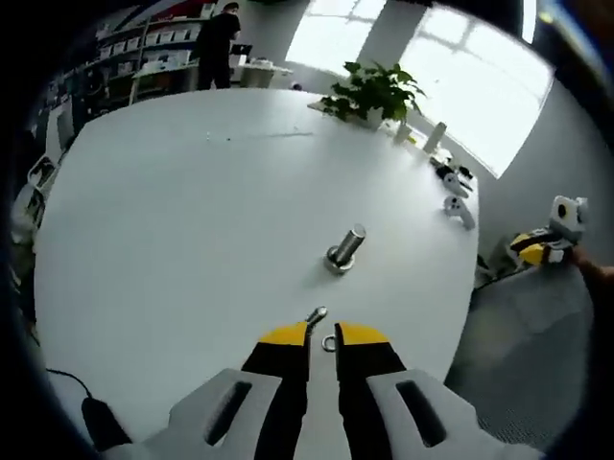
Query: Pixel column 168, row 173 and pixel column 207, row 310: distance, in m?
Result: around 0.25 m
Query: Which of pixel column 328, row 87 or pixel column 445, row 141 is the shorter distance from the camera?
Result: pixel column 445, row 141
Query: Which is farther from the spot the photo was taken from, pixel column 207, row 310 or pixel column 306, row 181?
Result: pixel column 306, row 181
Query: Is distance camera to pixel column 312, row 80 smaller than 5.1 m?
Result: yes
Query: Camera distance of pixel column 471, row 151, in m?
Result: around 1.65 m
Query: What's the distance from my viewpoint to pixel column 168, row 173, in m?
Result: around 0.27 m
